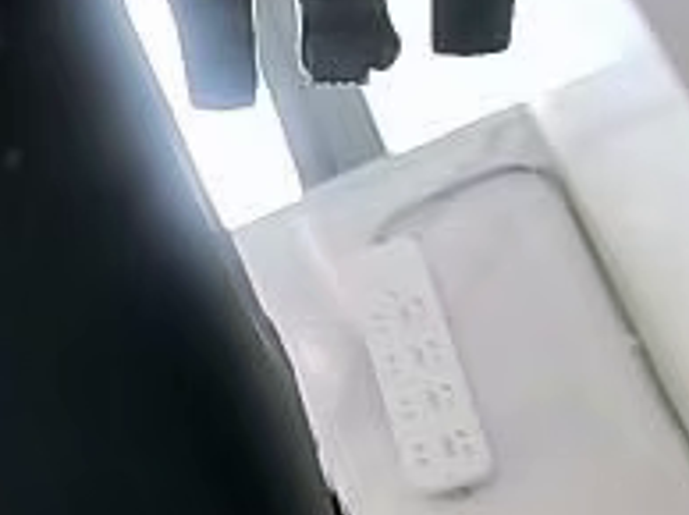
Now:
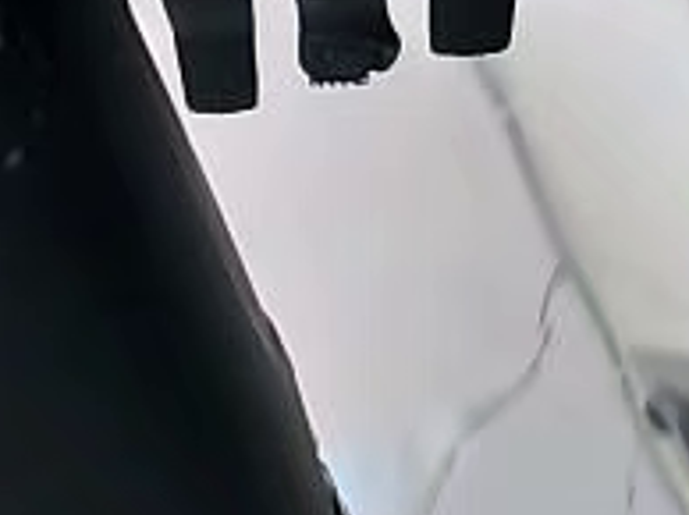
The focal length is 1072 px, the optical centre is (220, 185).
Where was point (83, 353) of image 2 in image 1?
on the gripper
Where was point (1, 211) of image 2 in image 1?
on the gripper
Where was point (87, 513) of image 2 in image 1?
on the gripper
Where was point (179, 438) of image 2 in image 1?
on the gripper
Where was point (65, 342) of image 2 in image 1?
on the gripper
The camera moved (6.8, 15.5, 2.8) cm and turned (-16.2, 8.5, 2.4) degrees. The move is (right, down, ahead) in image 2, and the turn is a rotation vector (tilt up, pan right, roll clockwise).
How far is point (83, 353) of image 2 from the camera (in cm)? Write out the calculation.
Same point in image 1: it moves with the camera, so can't triangulate
Estimated depth ≈ 6.9 cm
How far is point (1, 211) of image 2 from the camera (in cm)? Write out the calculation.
Same point in image 1: it moves with the camera, so can't triangulate
Estimated depth ≈ 6.3 cm
